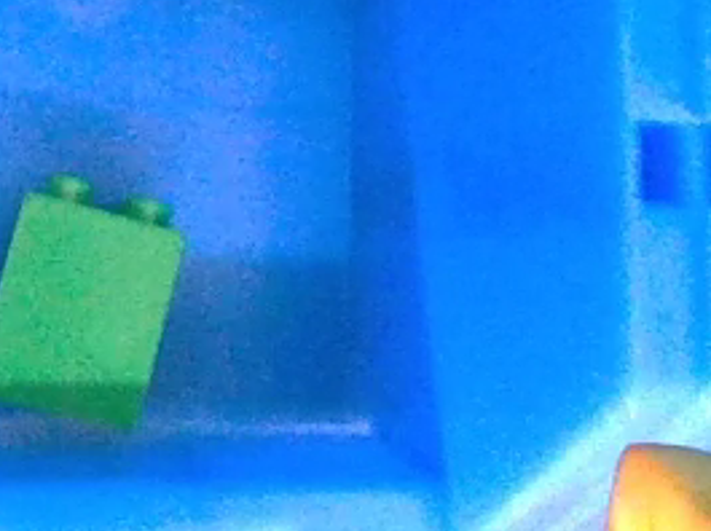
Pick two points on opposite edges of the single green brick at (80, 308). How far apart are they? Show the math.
Actual size ~ 4.1 cm
Endpoints: (49, 418), (110, 204)
Size in the image = sqrt((110 - 49)**2 + (418 - 204)**2) = 223 px
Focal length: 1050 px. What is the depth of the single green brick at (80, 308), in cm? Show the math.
Distance from the camera = focal length * actual size / size in the image = 1050 * 4.1 / 223 = 19.3 cm
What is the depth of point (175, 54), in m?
0.237
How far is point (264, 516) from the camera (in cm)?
17.6
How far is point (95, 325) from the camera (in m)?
0.194
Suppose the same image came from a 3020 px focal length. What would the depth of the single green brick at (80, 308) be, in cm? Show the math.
Distance from the camera = focal length * actual size / size in the image = 3020 * 4.1 / 223 = 55.5 cm
